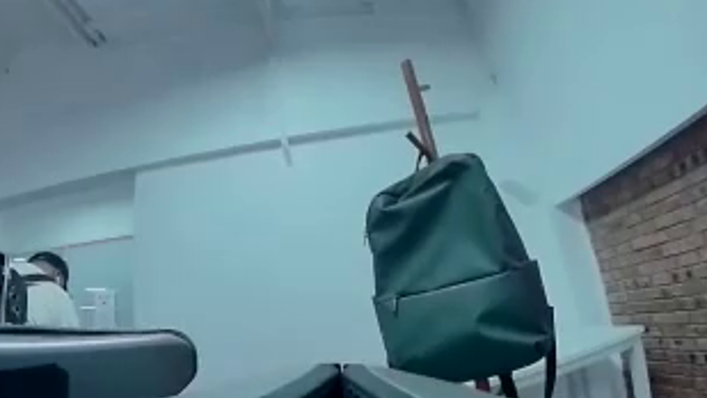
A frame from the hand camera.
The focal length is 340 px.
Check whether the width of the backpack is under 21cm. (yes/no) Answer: no
